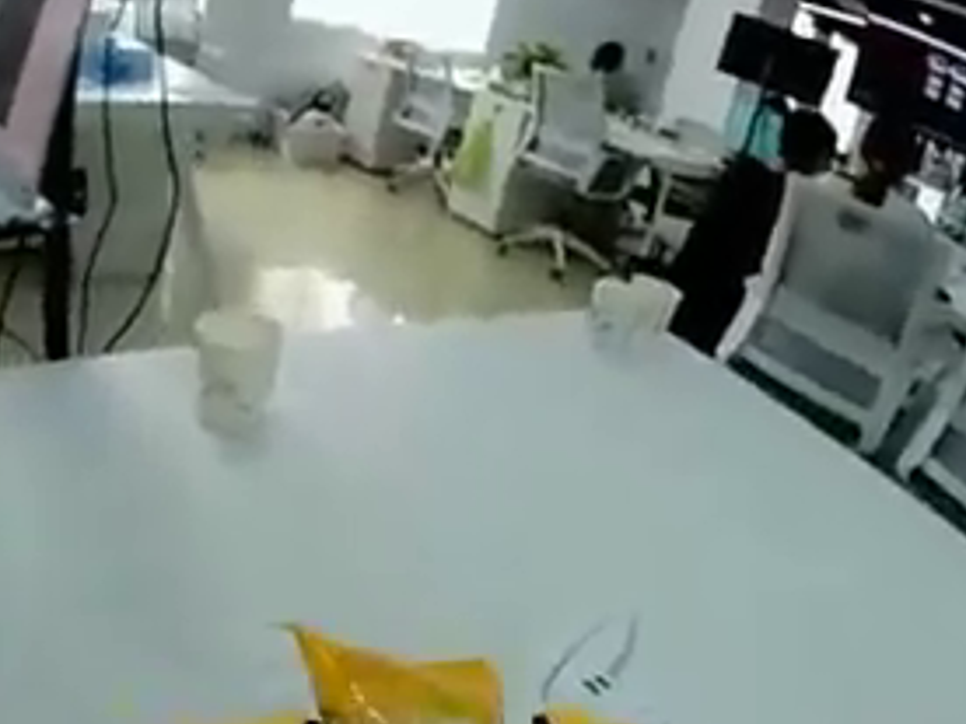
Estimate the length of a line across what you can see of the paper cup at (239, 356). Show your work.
Real span ≈ 9.9 cm
Edges: (239, 313), (239, 431)
Span in pixels = 431 - 313 = 118 px
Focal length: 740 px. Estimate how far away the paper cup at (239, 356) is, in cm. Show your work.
Depth = focal length * real span / span in pixels = 740 * 9.9 / 118 = 62.1 cm
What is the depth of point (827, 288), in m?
1.641
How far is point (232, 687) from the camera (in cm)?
38.4
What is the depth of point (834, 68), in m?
3.020
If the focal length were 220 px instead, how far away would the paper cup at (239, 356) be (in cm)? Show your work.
Depth = focal length * real span / span in pixels = 220 * 9.9 / 118 = 18.5 cm
